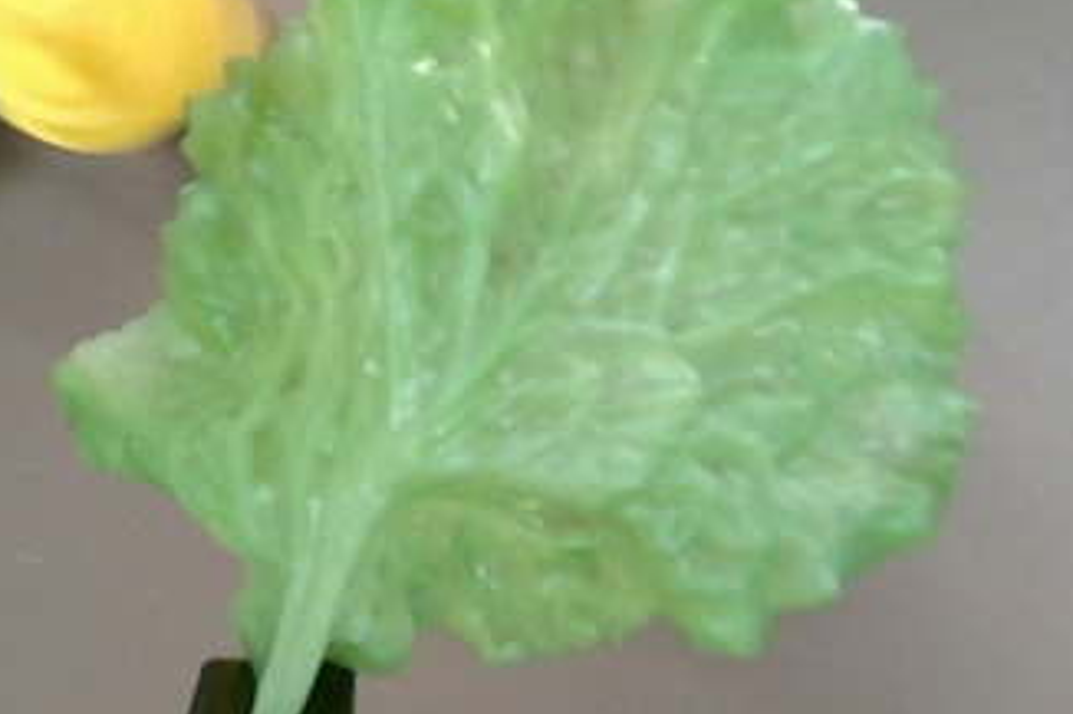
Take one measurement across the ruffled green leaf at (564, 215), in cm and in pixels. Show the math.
Real size ≈ 10.2 cm
Opposite edges: (125, 476), (889, 23)
Size in pixels = √((889 - 125)² + (476 - 23)²) = 888 px
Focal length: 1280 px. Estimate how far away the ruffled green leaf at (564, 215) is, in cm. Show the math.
Distance from the camera = focal length · real size / size in pixels = 1280 · 10.2 / 888 = 14.7 cm
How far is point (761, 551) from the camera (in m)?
0.131
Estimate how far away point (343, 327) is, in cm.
13.8
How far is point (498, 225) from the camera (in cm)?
13.4
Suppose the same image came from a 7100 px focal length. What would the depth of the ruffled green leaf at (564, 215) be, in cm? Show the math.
Distance from the camera = focal length · real size / size in pixels = 7100 · 10.2 / 888 = 81.6 cm
